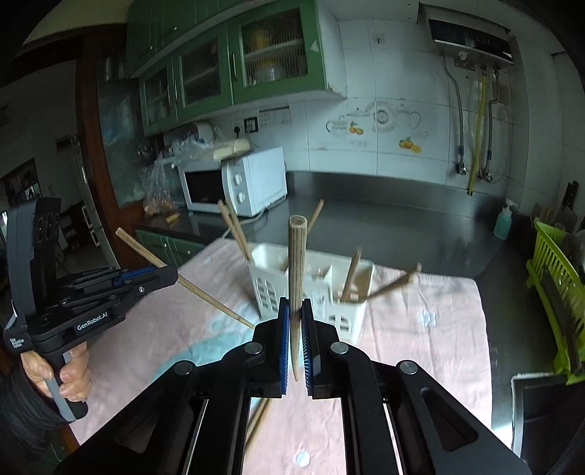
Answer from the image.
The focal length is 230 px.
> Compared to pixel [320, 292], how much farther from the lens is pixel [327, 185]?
Approx. 75.5 cm
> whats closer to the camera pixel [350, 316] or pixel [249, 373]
Pixel [249, 373]
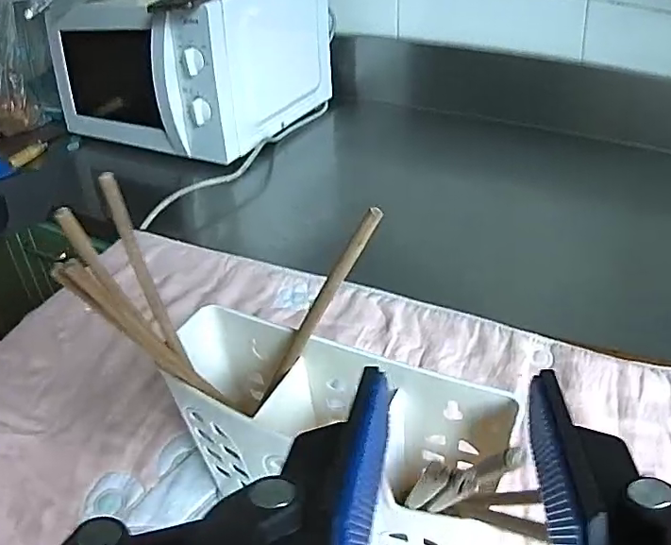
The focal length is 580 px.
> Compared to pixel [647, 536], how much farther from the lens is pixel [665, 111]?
Approx. 73.7 cm
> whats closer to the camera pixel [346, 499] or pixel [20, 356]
Pixel [346, 499]
